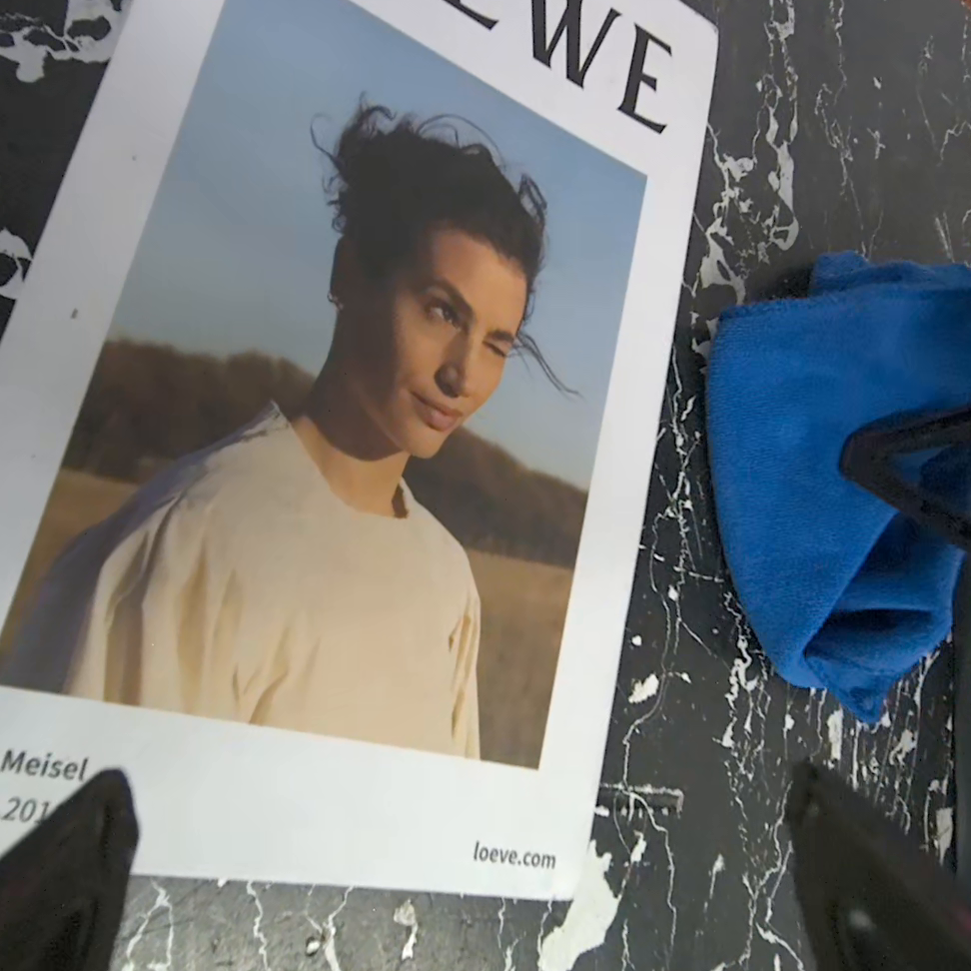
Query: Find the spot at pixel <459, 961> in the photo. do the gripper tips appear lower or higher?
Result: Higher.
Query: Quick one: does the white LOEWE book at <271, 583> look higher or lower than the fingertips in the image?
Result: Higher.
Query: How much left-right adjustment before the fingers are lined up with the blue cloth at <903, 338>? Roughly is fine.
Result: Right by 16 cm.
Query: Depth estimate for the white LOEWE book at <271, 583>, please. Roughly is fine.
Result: ~19 cm.
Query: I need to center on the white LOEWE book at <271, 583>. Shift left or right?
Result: Left.
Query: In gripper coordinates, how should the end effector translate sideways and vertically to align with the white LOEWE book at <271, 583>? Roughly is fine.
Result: Left by 6 cm, down by 4 cm.
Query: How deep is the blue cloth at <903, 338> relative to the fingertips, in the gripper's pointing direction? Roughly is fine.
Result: ~17 cm.
